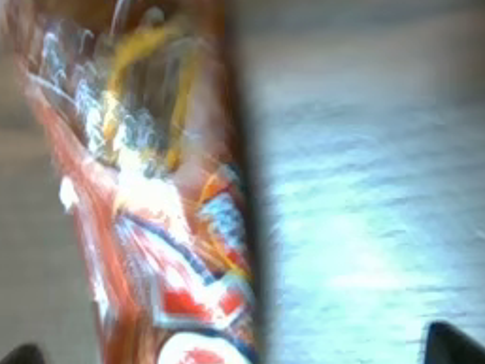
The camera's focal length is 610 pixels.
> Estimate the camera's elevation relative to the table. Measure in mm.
roughly 121 millimetres
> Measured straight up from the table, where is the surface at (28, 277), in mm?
roughly 0 millimetres
